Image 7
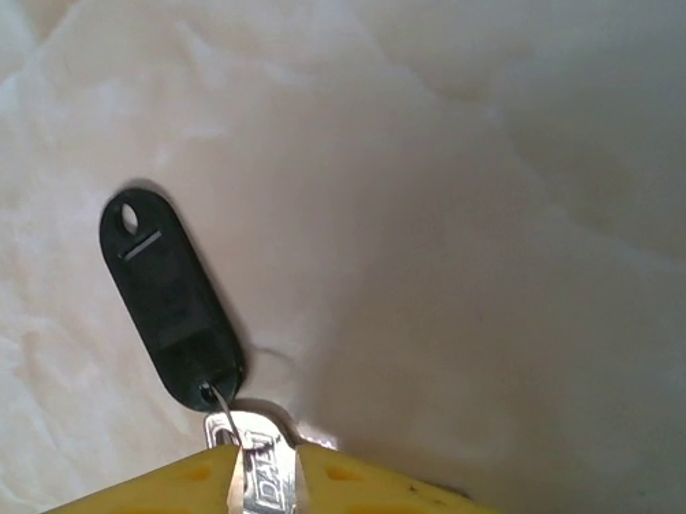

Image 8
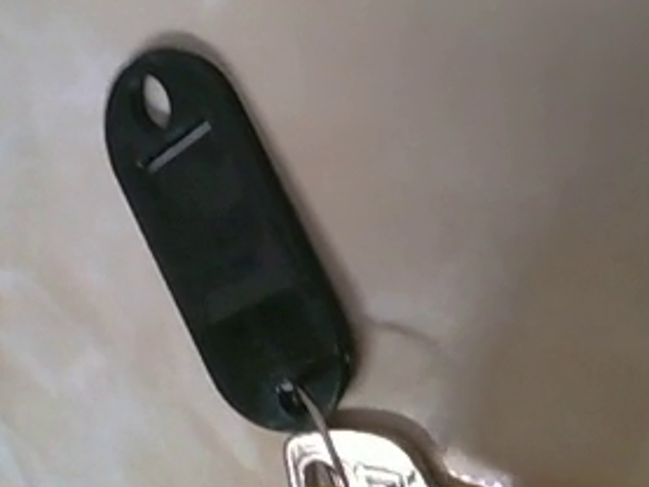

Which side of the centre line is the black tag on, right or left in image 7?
left
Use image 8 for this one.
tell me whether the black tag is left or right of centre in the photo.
left
